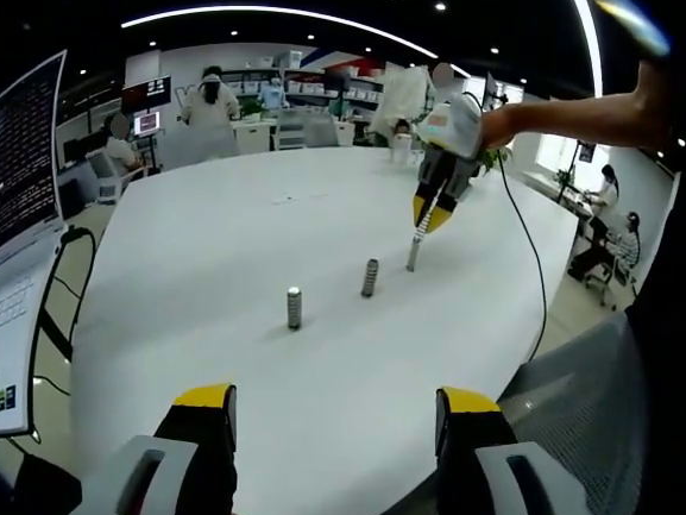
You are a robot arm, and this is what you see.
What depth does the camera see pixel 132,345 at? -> Estimated at 22.1 centimetres.
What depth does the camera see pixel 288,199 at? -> Estimated at 60.5 centimetres.
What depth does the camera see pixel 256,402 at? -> Estimated at 20.4 centimetres.
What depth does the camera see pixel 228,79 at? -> Estimated at 402.3 centimetres.
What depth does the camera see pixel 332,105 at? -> Estimated at 386.6 centimetres.
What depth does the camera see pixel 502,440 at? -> Estimated at 5.6 centimetres.
